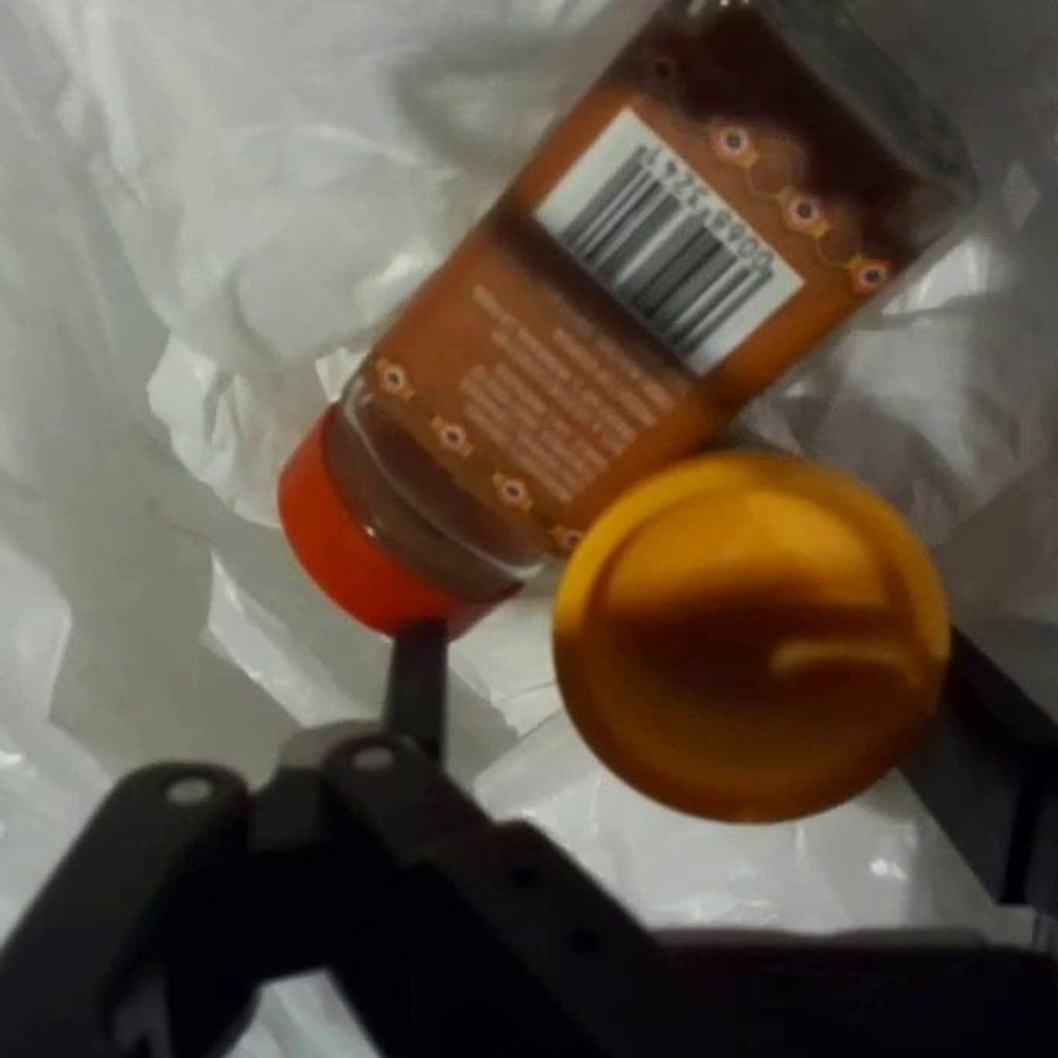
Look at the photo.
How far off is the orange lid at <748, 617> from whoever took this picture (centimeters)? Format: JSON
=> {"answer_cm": 14.4}
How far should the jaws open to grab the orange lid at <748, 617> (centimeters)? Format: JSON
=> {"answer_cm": 4.8}
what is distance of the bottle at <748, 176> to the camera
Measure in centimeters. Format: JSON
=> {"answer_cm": 12.6}
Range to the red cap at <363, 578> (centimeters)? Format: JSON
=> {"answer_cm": 15.9}
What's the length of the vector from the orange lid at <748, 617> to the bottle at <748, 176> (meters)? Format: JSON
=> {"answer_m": 0.054}
